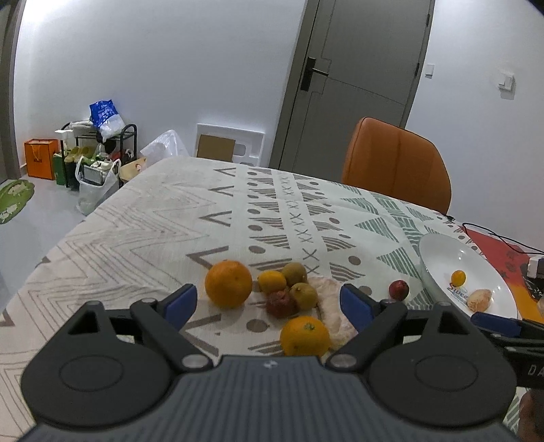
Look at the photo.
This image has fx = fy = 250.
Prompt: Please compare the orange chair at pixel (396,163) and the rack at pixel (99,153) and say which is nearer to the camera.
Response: The orange chair

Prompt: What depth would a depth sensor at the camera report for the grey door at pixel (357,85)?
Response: Around 1.43 metres

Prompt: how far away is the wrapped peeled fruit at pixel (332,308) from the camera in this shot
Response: Around 0.23 metres

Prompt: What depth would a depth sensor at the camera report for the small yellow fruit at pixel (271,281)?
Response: Around 0.24 metres

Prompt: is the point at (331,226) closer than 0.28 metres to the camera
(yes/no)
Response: No

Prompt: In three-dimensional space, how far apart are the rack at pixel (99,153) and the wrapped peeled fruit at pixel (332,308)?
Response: Around 1.84 metres

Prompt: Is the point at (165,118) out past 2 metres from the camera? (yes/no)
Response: No

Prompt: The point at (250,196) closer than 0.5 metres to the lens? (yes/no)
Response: Yes

